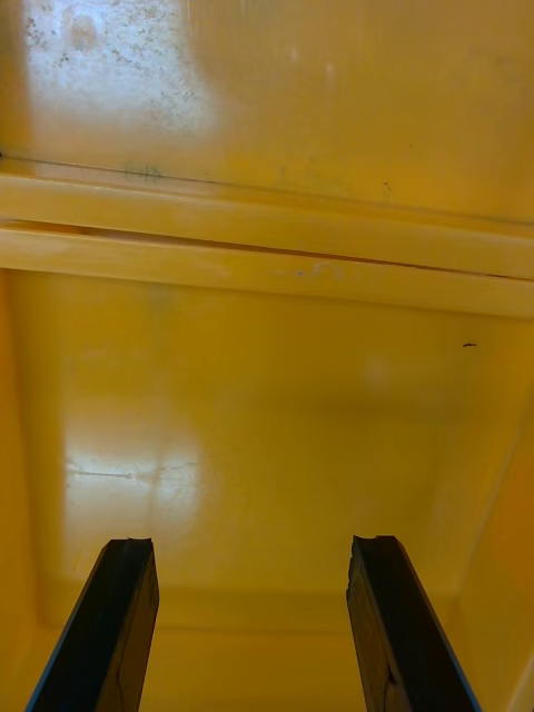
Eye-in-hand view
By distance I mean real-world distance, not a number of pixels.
point-to-point distance the spot at pixel <363, 703>–the spot at pixel <26, 493>: 26.6 cm
the spot at pixel <224, 382> distance to camera: 25.0 cm
the spot at pixel <208, 710> depth beyond the spot at pixel <482, 337>: 3.7 cm
the spot at pixel <149, 396> camera distance: 25.1 cm
the spot at pixel <26, 493> depth estimate: 27.0 cm
the spot at pixel <363, 703> depth from viewpoint: 29.5 cm
the spot at pixel <264, 490> depth (from camera): 27.8 cm
the spot at pixel <482, 337> ↔ the spot at pixel <208, 710> distance: 29.5 cm
